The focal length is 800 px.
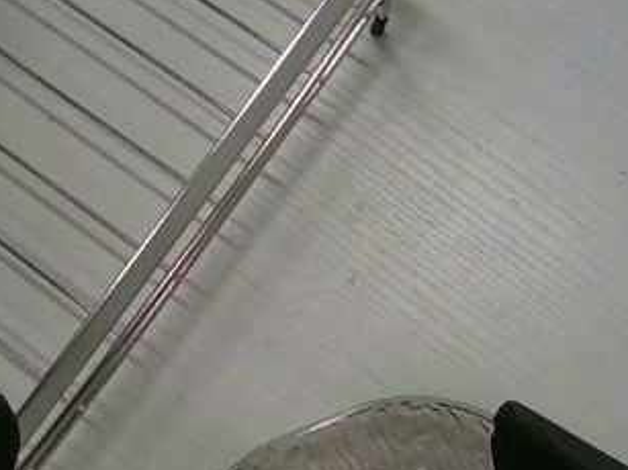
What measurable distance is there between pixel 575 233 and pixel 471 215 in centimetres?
4.0

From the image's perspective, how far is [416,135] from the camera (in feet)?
1.059

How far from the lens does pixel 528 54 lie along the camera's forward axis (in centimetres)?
32.6

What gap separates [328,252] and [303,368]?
4.6 centimetres

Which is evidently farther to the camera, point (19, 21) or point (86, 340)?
point (19, 21)

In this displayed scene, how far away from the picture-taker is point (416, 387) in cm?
30.0

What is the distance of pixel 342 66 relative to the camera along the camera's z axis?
33.3 centimetres

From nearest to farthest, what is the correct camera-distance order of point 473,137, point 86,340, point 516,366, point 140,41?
point 86,340
point 516,366
point 473,137
point 140,41

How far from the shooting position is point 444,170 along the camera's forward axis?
319 mm

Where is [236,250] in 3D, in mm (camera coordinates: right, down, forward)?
(-31, 7, 319)

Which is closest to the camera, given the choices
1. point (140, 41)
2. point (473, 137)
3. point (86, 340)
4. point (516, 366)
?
point (86, 340)

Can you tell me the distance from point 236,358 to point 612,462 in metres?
0.212

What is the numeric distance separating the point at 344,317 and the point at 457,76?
4.15 inches

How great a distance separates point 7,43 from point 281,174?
0.134 metres

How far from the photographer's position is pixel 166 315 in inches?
12.40

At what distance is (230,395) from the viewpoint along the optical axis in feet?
1.003

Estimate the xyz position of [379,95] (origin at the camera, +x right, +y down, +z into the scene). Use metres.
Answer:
(0.026, -0.055, 0.328)

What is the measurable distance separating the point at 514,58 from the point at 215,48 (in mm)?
120

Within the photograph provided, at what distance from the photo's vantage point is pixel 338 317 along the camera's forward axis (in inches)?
12.17

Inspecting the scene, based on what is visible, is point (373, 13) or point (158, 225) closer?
point (158, 225)

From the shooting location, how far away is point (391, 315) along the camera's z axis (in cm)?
30.7

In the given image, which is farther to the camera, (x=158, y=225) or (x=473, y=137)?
(x=473, y=137)

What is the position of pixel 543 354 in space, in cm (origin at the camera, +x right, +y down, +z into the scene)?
(8.5, 4.5, 29.9)
